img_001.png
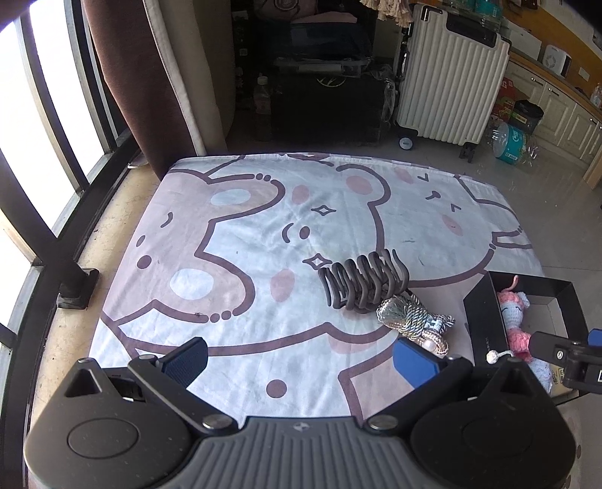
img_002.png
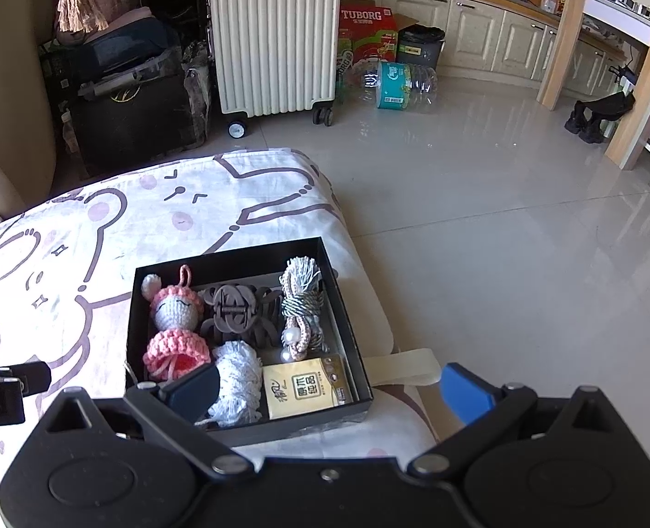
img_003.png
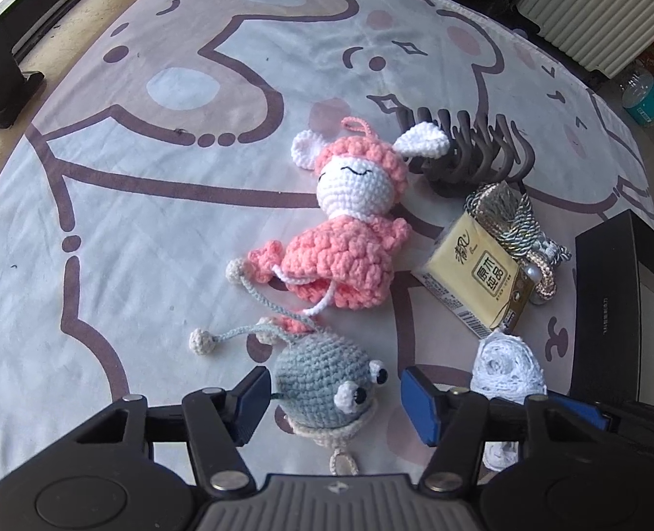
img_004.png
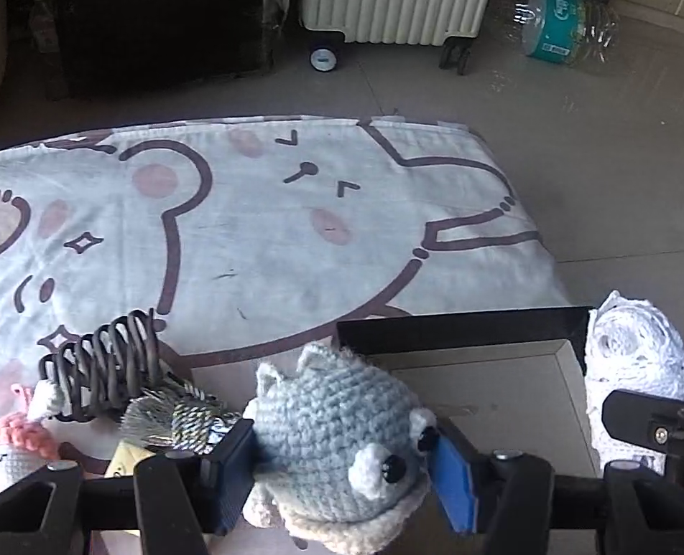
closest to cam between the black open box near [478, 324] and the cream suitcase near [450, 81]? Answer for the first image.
Should be the black open box.
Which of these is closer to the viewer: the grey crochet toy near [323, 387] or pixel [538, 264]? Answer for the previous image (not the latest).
That would be the grey crochet toy near [323, 387].
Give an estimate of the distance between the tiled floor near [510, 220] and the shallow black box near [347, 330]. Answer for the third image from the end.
Estimated: 65.8 centimetres.
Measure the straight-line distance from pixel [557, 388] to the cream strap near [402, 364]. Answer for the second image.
I get 38.0 centimetres.
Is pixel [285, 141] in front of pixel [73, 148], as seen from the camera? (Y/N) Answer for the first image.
N
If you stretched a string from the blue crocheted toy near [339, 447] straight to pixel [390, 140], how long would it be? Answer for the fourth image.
Looks like 47.1 centimetres.
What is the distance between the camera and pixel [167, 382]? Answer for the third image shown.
About 18.1 centimetres.
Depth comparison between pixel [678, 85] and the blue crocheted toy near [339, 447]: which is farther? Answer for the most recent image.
pixel [678, 85]
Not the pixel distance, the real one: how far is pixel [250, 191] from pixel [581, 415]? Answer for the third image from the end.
Around 49.4 centimetres.
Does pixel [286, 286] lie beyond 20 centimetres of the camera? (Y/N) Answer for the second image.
Y
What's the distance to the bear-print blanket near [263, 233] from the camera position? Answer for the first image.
The depth is 39.2 centimetres.
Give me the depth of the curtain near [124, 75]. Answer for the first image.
That's 28.5 centimetres.
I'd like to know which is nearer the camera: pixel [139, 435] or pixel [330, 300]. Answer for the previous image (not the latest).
Looks like pixel [139, 435].
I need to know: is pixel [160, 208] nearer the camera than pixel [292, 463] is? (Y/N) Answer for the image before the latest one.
N
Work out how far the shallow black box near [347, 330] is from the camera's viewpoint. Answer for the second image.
Its depth is about 28.7 centimetres.
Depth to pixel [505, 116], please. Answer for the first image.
Somewhere near 89.9 centimetres.
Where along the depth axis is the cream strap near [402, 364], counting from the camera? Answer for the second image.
It's roughly 33.5 centimetres from the lens.
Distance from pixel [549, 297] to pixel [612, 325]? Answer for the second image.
That's roughly 19.4 centimetres.
